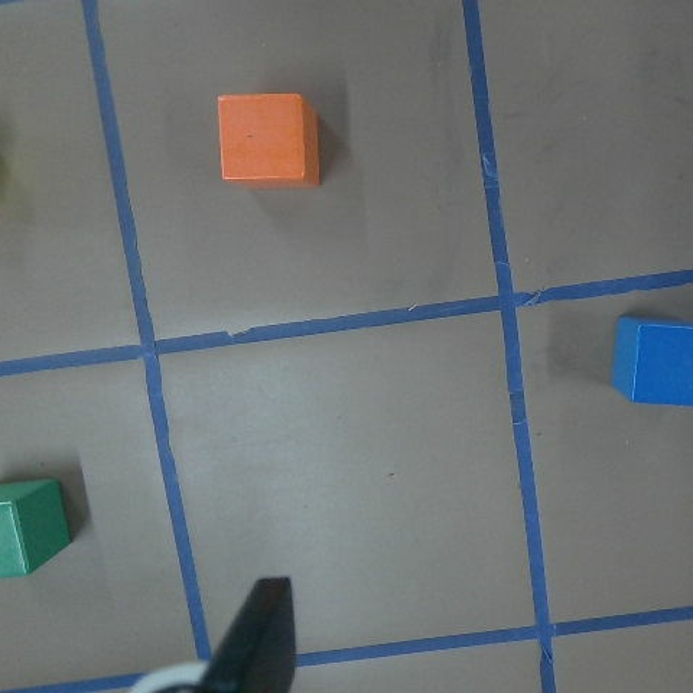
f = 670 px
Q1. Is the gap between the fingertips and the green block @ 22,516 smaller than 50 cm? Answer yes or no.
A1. yes

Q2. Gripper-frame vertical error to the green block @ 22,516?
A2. down 7.8 cm

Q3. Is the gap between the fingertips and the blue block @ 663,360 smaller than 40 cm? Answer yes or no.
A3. yes

